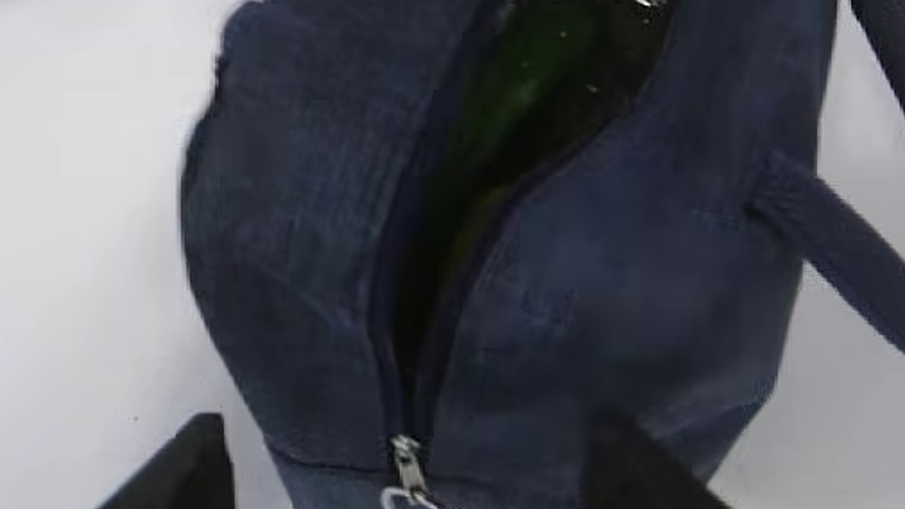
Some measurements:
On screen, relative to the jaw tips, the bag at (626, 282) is higher.
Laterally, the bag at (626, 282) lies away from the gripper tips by 0.047 m to the right.
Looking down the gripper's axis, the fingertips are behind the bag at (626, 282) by 0.061 m.
